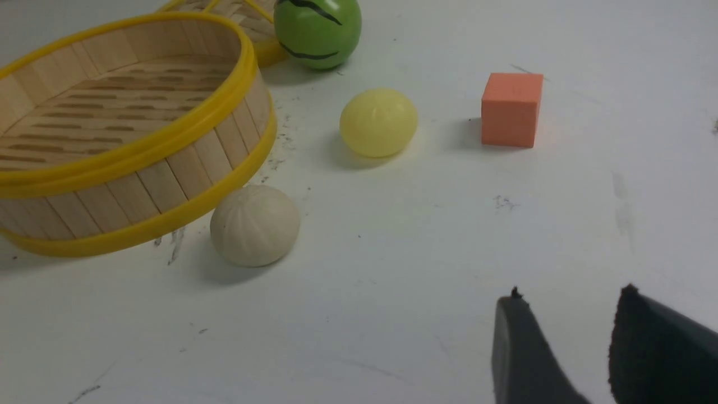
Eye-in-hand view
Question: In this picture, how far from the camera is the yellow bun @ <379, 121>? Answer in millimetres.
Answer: 340

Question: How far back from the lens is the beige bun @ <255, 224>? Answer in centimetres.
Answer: 29.0

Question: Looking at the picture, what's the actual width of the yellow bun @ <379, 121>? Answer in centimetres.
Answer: 5.5

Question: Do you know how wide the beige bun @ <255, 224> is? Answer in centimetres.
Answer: 5.3

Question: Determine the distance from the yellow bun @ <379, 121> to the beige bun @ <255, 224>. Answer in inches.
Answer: 4.3

